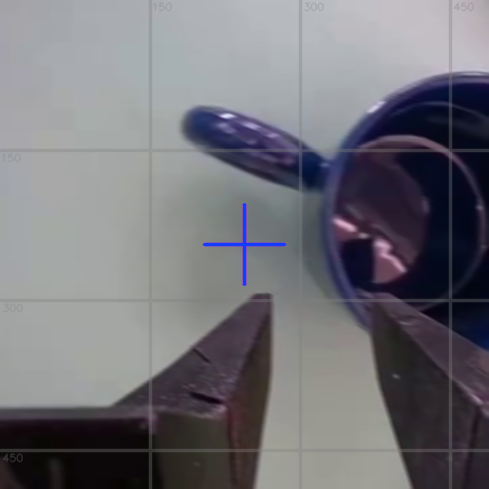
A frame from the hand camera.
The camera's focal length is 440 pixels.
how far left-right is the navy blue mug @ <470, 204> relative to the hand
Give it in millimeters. right by 75
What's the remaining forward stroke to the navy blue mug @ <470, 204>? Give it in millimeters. 108
